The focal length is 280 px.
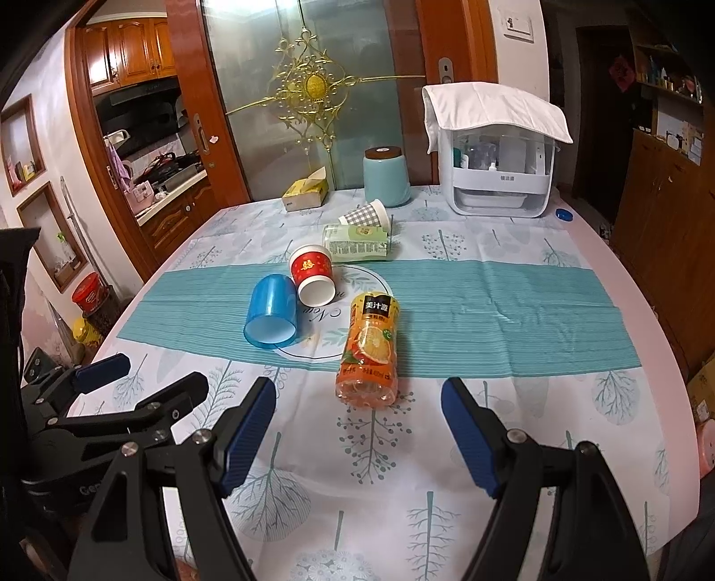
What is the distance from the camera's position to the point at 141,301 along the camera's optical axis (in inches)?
20.18

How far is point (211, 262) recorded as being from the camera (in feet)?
1.870

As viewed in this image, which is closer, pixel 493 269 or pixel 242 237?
pixel 493 269

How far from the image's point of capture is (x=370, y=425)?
0.270 meters

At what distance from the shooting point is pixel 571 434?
21.0 centimetres

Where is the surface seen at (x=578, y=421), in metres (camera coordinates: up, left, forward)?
(-0.130, -0.251, 0.216)

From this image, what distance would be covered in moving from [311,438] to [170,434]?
209 millimetres

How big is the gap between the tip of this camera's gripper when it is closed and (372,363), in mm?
127

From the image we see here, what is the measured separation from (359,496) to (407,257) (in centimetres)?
37.8

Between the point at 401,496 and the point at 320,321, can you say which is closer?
the point at 401,496

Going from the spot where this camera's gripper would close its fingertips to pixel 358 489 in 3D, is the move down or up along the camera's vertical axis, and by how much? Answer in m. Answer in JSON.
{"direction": "down", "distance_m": 0.137}

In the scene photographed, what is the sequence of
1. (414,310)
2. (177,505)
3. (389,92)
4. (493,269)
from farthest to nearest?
(389,92)
(493,269)
(414,310)
(177,505)

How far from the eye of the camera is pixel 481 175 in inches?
18.26

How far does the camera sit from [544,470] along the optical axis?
6.1 centimetres

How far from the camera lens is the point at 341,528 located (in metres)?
0.193

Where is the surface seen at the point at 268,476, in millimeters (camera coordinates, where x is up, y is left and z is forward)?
(-176, 94, 236)

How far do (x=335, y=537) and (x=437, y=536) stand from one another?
0.094m

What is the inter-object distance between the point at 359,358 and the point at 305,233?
40.7 centimetres

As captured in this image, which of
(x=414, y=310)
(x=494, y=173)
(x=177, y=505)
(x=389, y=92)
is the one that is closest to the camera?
(x=177, y=505)

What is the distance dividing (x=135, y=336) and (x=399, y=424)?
0.532 meters

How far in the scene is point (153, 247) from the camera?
1.190m

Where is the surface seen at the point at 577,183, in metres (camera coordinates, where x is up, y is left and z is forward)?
(1.237, -2.172, 1.853)

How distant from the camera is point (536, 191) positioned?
46.2 cm

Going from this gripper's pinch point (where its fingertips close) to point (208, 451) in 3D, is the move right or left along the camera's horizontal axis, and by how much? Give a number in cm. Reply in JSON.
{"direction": "left", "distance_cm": 5.0}

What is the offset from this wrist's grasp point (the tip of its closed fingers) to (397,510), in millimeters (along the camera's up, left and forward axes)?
(-151, -35, 72)

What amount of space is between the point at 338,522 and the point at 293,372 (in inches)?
7.44

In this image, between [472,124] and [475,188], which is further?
[475,188]
